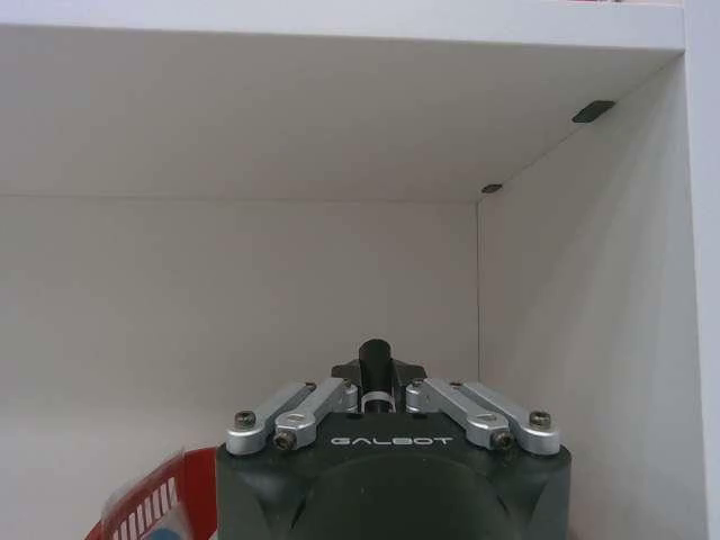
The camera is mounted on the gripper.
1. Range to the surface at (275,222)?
0.367 meters
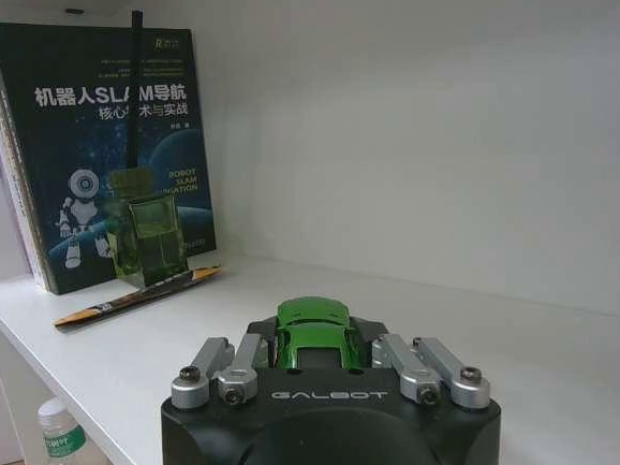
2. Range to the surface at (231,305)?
0.341 meters
